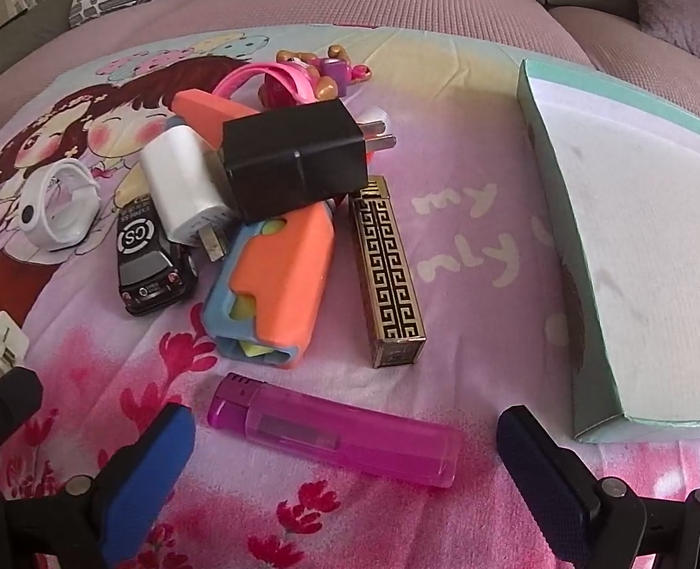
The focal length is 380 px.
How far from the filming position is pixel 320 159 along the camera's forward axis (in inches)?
4.99

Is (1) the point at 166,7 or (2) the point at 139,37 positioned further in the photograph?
(1) the point at 166,7

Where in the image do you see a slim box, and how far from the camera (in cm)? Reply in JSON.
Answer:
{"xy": [391, 276], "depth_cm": 12.7}

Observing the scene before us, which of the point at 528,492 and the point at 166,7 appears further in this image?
the point at 166,7

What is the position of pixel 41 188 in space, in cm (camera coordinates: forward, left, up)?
(13.7, 15.4, 5.0)

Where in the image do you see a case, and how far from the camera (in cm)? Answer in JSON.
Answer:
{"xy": [275, 282], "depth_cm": 12.4}

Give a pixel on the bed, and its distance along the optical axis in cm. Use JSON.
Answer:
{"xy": [458, 539], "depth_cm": 8.9}

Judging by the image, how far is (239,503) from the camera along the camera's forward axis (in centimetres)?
9.9

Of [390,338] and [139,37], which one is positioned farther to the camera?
[139,37]

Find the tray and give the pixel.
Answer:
(672,246)

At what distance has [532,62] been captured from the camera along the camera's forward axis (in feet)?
0.650

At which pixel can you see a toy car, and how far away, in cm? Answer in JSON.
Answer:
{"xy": [153, 258], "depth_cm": 12.9}

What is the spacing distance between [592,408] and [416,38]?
325 millimetres

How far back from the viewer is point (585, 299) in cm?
10.6

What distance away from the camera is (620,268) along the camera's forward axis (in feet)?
0.458

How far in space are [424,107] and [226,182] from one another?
5.45 inches

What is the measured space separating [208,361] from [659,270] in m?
0.205

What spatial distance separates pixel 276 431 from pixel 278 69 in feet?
0.562

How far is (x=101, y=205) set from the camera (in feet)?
0.618

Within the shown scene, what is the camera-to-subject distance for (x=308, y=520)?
0.315ft

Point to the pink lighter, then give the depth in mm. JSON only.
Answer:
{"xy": [336, 432], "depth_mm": 106}

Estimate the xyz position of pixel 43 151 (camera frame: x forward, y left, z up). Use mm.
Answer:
(229, 263, 119)

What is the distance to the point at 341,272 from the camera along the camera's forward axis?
0.148 metres
